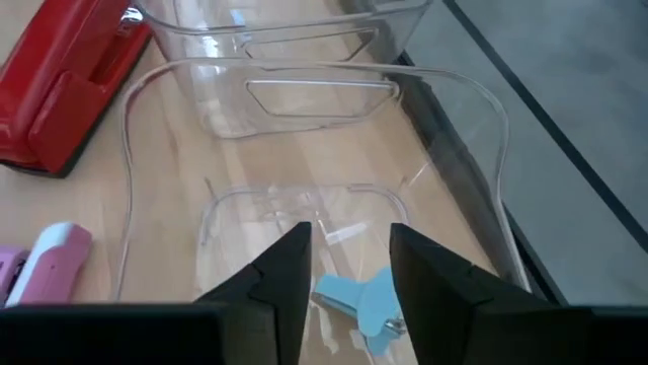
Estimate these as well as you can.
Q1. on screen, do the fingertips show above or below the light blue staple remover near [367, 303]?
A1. above

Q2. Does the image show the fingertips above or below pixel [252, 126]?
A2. below

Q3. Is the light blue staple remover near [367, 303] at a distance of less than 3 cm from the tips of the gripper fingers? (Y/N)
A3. N

